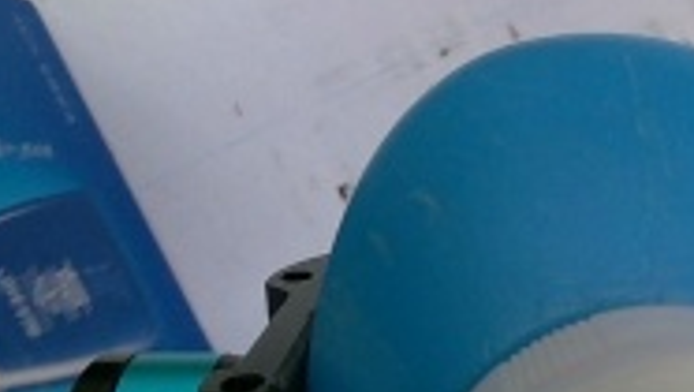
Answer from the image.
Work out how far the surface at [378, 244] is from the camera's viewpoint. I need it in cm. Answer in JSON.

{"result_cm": 8.8}

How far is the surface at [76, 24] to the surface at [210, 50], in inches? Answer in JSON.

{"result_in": 2.3}

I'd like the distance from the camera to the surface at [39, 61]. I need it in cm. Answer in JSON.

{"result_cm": 36.4}

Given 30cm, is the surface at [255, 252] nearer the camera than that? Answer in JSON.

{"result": false}

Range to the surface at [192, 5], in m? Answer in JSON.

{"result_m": 0.379}

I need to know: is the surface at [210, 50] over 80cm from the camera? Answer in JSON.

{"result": false}

